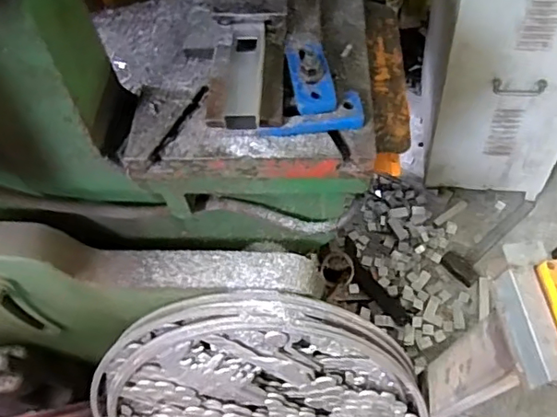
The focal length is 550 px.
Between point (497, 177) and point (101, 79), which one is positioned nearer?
point (101, 79)

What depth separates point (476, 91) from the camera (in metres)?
1.221

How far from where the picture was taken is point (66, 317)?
105.5cm

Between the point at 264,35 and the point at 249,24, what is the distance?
2.7 cm

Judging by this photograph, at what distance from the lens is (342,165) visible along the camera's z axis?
2.328ft

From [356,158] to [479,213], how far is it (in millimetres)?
937

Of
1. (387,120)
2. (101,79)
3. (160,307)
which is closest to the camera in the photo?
(101,79)

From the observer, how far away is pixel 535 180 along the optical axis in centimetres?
145.4

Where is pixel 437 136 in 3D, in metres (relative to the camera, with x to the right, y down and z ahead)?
(0.404, -0.183, 1.354)

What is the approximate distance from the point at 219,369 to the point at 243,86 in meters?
0.516

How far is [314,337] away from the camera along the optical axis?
92.6 centimetres

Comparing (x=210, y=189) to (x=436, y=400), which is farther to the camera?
(x=436, y=400)

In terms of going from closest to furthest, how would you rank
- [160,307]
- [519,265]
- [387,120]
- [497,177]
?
[519,265] < [387,120] < [160,307] < [497,177]

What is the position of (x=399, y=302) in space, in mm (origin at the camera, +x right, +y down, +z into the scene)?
(313, 238, 1403)

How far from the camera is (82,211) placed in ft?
2.904

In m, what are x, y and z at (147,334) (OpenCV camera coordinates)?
(-0.220, 0.211, 0.957)

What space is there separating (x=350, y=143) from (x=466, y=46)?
57.6cm

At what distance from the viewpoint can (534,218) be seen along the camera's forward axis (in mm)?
1495

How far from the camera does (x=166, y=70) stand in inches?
30.77

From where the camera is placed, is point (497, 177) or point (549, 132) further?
point (497, 177)

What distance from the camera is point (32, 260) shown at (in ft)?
2.837

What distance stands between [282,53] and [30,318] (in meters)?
0.660

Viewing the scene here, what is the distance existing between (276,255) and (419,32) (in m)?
1.191
